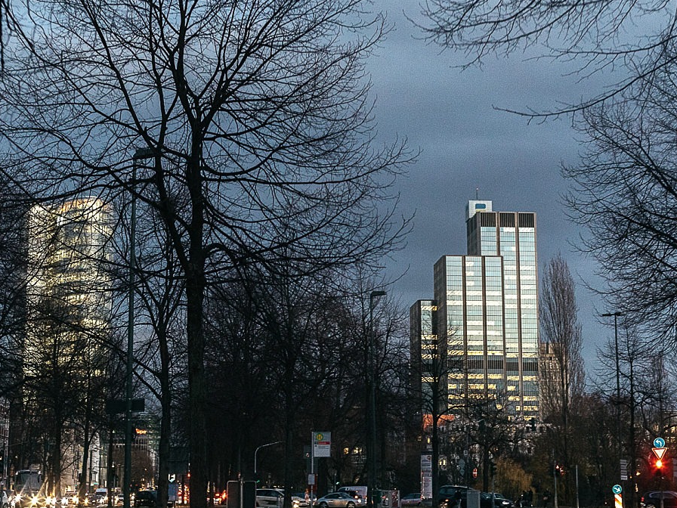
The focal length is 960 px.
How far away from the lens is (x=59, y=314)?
32087 mm

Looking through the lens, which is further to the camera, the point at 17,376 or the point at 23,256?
the point at 17,376

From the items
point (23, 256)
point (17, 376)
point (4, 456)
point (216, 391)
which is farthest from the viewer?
point (4, 456)

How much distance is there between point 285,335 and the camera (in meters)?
15.2

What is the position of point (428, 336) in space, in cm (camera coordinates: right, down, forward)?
(624, 571, 6728)

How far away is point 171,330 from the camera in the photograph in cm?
3566

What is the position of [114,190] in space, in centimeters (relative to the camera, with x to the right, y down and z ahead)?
(-341, -96, 1463)

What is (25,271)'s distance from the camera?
59.3ft

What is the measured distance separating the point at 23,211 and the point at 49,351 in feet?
102

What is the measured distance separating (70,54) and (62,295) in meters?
4.40

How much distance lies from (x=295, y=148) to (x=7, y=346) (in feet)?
76.7

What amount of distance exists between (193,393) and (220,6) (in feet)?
18.3

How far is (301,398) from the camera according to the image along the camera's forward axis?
40.6 metres

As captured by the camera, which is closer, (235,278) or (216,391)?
(235,278)

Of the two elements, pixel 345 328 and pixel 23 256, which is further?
pixel 345 328

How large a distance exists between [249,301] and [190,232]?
1.43 metres

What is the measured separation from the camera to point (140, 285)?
15.0 meters

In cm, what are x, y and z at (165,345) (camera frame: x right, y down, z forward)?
(-565, 300, 3157)

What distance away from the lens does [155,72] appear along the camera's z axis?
13673 mm

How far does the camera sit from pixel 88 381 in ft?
153

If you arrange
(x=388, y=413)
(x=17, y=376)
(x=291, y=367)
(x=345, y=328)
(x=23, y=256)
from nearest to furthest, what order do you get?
1. (x=23, y=256)
2. (x=291, y=367)
3. (x=345, y=328)
4. (x=17, y=376)
5. (x=388, y=413)

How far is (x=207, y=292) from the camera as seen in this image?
1703 cm

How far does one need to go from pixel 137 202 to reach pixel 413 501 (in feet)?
193
